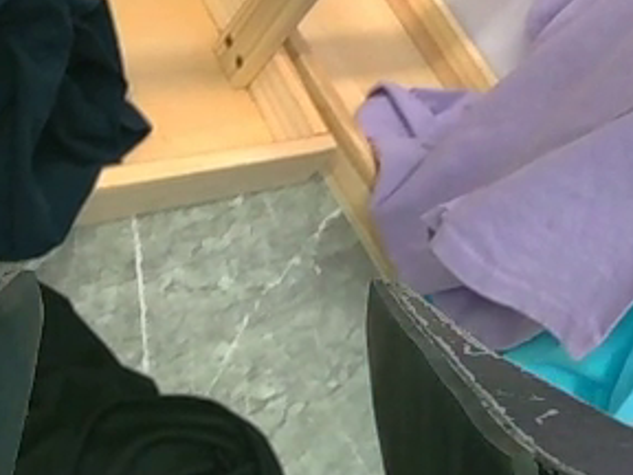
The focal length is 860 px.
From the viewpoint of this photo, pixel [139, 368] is 569 millimeters away.
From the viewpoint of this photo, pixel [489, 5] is 876 millimeters away.
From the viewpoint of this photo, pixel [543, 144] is 582 millimeters away.
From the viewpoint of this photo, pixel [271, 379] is 621 millimeters away.
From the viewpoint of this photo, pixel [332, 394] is 644 millimeters away.
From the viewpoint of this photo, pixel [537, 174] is 471 millimeters away.
